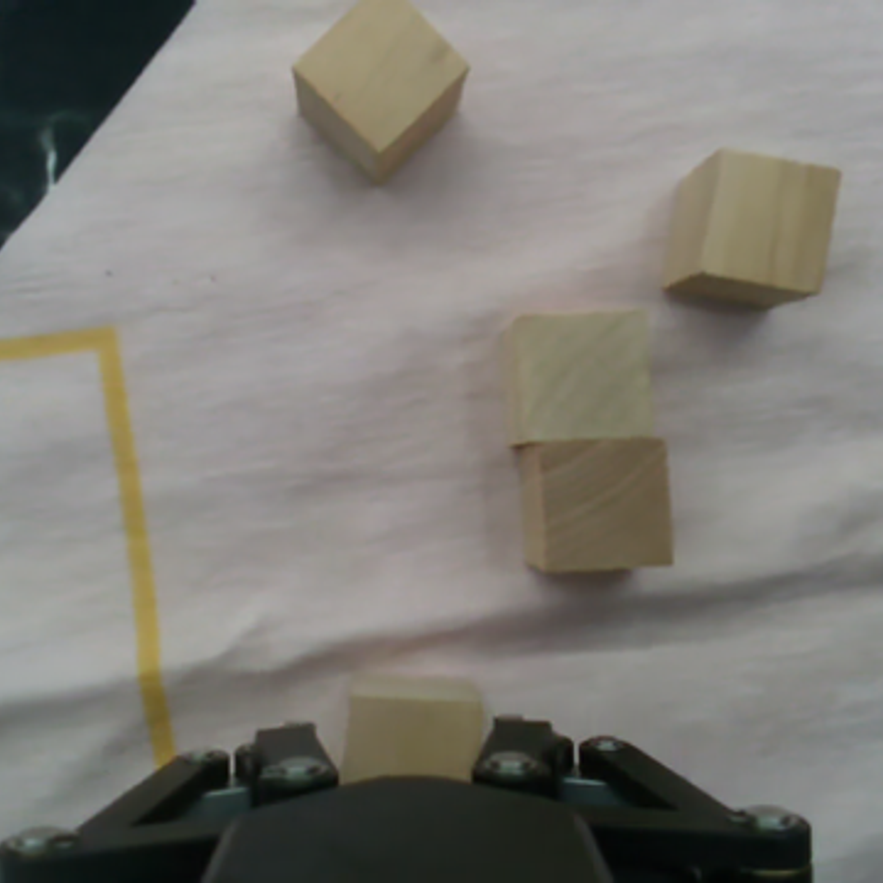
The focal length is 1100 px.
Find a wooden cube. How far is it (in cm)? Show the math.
Position in the image: (594, 481)
Endpoints: (593, 442), (600, 570)
Apparent size = √((600 - 593)² + (570 - 442)²) = 128 px
Actual size ≈ 2.9 cm
Depth = focal length × actual size / apparent size = 1100 × 2.9 / 128 = 24.9 cm
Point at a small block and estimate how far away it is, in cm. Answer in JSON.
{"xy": [413, 724], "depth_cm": 22.1}
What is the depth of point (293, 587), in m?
0.276
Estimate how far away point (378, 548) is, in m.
0.278
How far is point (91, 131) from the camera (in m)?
0.279
